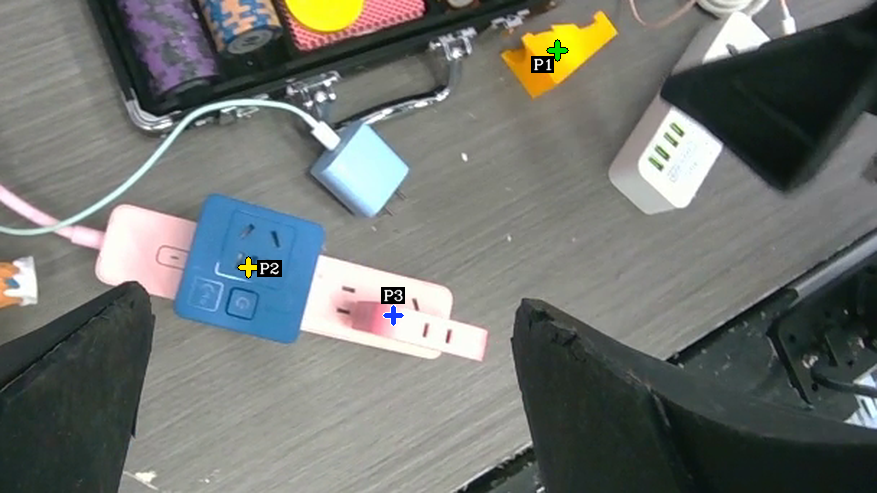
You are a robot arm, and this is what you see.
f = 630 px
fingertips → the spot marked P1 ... 32.6cm
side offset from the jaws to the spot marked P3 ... right 2.7cm
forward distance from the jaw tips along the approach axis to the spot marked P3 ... 8.4cm
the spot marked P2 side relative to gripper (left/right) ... left
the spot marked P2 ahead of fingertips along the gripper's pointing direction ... 9.1cm
